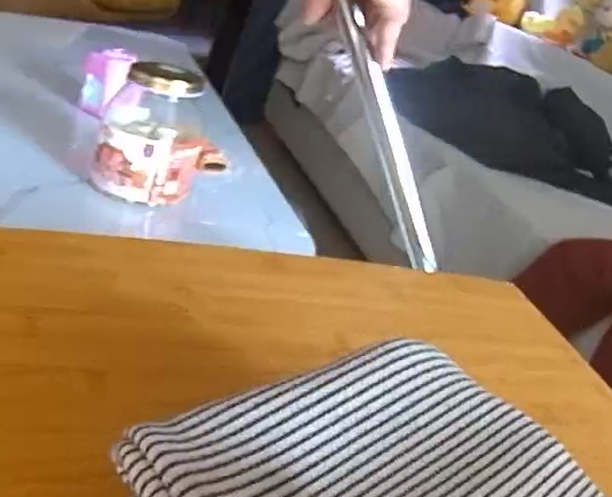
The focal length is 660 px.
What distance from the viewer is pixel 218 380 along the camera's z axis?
0.310 meters

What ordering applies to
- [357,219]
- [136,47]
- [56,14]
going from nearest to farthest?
1. [136,47]
2. [357,219]
3. [56,14]

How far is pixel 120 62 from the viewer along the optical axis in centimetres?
90.1

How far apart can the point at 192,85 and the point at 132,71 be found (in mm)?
68

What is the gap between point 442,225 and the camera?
1.332m

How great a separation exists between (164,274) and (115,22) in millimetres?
2026

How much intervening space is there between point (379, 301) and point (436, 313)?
43 mm

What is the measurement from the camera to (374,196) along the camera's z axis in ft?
5.349

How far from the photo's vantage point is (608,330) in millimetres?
852

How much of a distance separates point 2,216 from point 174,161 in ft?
0.645

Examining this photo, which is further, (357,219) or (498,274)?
(357,219)

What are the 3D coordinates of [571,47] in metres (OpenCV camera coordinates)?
(0.909, -0.742, 2.136)

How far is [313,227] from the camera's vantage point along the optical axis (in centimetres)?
185.9

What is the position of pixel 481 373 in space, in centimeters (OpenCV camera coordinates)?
(10.9, 7.6, 39.5)

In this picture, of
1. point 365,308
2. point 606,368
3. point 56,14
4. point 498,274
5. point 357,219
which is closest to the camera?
point 365,308

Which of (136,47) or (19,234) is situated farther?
(136,47)

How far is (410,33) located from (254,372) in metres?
2.216

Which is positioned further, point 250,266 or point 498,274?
point 498,274

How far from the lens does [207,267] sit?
40.2 centimetres

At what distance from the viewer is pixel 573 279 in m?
0.954

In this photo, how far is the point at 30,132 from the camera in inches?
32.36

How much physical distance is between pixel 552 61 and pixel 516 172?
880mm

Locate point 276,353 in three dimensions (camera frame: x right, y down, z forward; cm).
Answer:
(-1.6, 5.5, 34.5)
